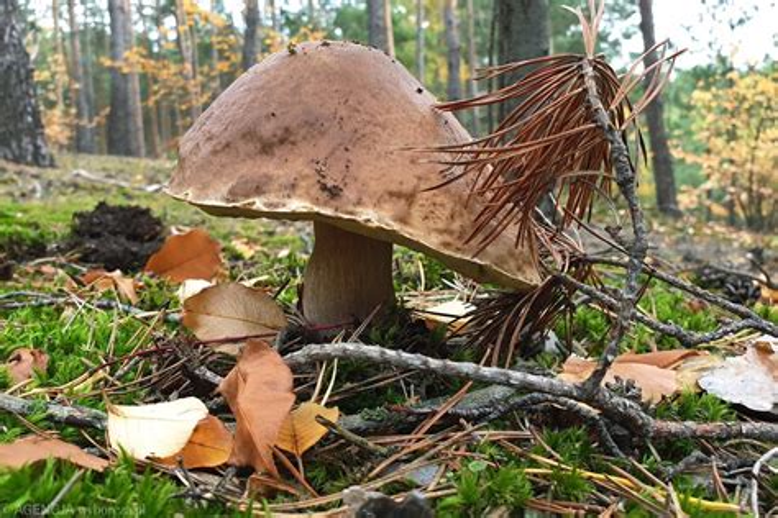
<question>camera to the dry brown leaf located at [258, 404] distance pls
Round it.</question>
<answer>About 15 in.</answer>
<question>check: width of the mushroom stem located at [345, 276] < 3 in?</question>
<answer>Yes.</answer>
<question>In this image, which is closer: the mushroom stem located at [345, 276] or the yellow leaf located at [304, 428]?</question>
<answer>The yellow leaf.</answer>
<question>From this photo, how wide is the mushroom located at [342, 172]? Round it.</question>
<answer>About 6 in.</answer>
